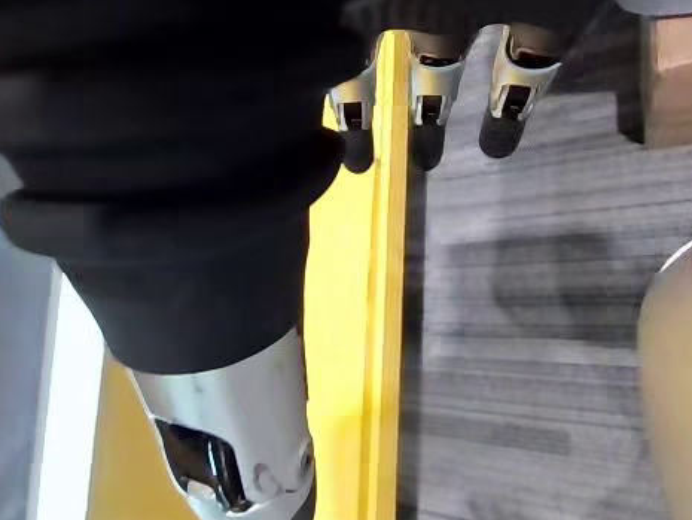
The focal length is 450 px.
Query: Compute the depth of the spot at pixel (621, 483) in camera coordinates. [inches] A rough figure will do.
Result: 20 in
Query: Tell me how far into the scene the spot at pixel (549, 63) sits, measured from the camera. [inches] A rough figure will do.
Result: 5 in
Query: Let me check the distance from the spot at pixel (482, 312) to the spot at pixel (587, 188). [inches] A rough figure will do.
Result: 8 in
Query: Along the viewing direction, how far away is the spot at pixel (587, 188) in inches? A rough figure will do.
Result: 23 in
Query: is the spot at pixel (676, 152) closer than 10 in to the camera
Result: no
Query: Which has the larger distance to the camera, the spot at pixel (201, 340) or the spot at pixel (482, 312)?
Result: the spot at pixel (482, 312)
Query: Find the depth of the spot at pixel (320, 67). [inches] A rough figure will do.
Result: 2 in
